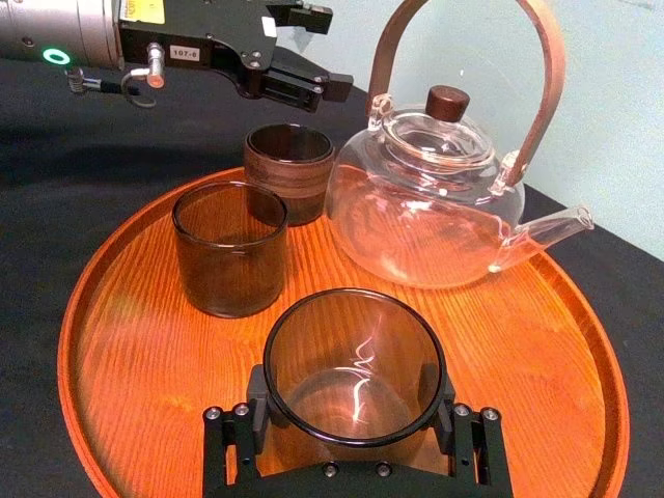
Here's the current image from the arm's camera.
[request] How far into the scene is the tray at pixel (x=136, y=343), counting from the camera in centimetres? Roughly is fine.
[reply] 23 cm
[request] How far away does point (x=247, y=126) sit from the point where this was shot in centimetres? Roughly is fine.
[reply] 48 cm
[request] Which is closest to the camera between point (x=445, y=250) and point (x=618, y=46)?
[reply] Point (x=445, y=250)
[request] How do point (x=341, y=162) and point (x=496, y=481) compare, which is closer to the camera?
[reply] Point (x=496, y=481)
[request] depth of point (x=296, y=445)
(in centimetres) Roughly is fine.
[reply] 15 cm
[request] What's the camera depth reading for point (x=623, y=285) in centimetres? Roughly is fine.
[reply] 33 cm
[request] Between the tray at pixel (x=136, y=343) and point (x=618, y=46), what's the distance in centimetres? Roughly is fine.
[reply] 45 cm
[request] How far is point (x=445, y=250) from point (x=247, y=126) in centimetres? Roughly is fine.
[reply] 31 cm
